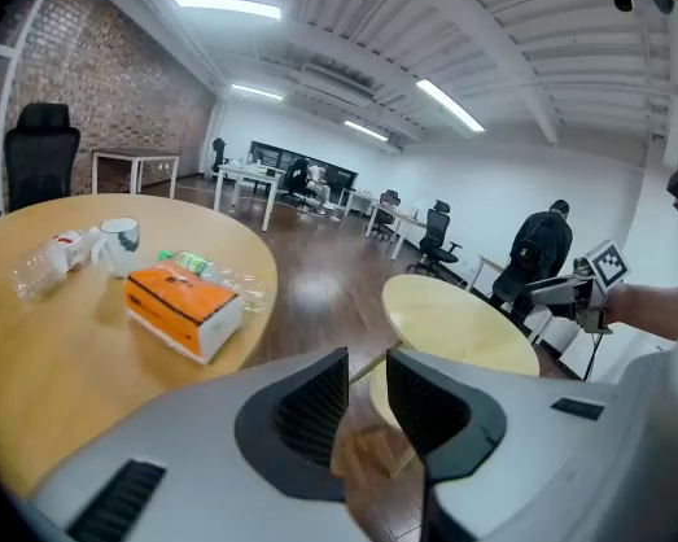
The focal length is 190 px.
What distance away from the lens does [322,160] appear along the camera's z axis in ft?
16.498

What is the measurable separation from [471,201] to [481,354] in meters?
3.420

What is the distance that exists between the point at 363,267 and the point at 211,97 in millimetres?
6014

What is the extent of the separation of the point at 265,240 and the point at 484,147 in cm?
391.8

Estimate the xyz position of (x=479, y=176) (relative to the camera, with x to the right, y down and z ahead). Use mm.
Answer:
(2426, -1622, 2644)

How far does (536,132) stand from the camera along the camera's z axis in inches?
61.53

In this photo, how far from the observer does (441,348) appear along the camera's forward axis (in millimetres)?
428

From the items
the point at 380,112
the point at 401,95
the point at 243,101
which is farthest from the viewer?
the point at 243,101

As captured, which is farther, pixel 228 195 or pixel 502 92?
pixel 228 195

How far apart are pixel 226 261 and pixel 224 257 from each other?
1.9 cm

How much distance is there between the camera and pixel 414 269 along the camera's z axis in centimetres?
307.4

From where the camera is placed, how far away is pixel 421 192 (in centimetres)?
405.6

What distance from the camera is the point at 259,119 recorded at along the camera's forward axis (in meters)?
4.288

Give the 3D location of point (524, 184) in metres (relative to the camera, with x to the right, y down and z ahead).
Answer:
(2.669, -1.206, 1.913)

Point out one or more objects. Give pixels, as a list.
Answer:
- mug (118, 236)
- box (183, 307)

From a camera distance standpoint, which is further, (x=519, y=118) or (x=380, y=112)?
(x=380, y=112)

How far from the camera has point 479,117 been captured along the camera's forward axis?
2.235 m

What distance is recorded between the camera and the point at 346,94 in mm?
2811
